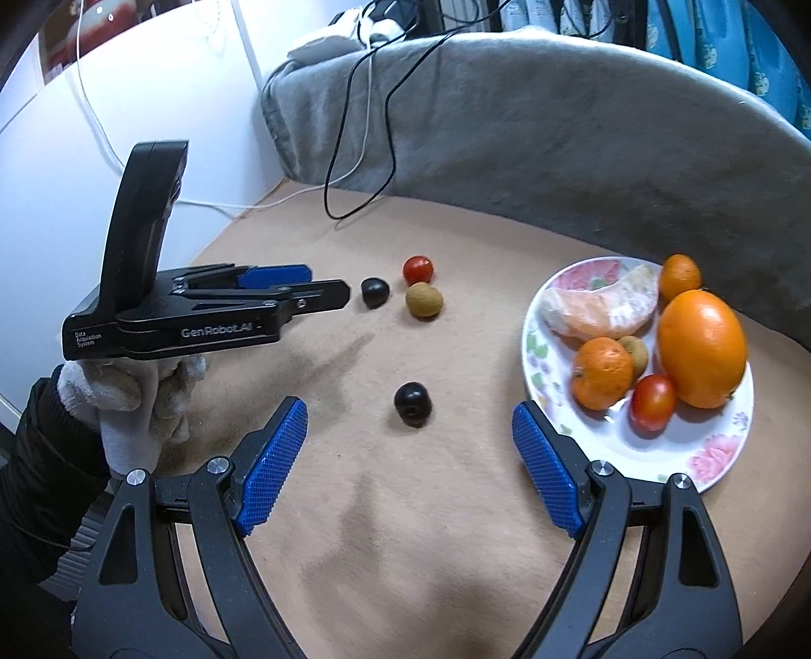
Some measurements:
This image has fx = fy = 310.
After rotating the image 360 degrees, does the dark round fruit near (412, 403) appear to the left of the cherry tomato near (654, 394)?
yes
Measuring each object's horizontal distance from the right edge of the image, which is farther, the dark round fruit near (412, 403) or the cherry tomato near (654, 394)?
the dark round fruit
